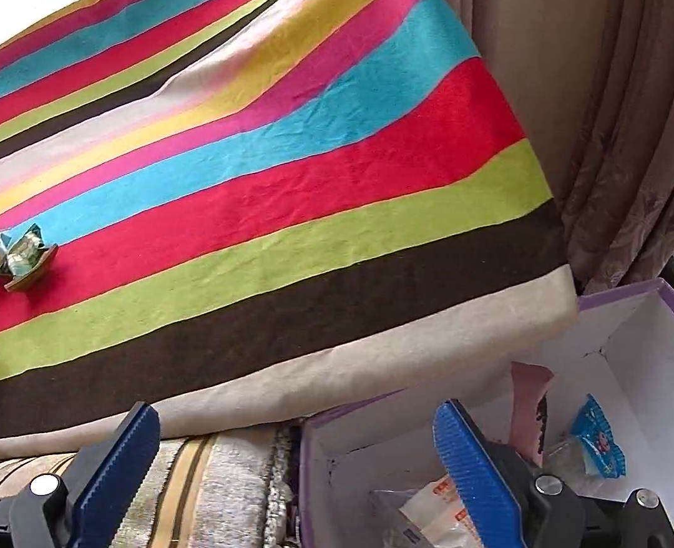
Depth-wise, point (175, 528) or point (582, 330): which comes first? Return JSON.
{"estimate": "point (175, 528)"}

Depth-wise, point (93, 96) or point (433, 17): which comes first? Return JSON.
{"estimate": "point (433, 17)"}

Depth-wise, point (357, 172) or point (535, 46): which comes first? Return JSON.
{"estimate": "point (357, 172)"}

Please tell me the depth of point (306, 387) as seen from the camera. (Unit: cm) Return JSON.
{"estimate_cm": 17}

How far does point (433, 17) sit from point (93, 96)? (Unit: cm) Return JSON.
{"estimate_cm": 44}

